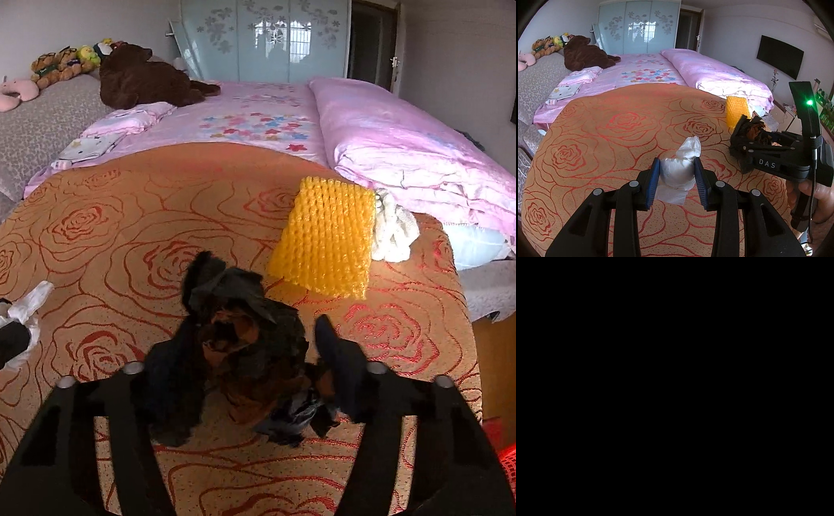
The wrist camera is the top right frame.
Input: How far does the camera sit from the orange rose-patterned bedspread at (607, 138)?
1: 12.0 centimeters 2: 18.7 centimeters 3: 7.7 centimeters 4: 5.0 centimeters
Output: 2
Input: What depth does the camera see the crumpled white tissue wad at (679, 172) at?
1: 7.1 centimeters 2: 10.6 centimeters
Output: 2
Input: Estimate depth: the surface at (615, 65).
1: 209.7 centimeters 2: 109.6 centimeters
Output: 2
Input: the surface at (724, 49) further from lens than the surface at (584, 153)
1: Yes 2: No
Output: 1
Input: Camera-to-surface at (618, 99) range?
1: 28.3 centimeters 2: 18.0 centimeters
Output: 1
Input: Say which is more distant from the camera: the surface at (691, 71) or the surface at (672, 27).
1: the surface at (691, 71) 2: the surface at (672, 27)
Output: 2
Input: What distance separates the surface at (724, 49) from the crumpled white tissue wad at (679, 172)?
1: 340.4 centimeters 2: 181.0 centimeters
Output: 1
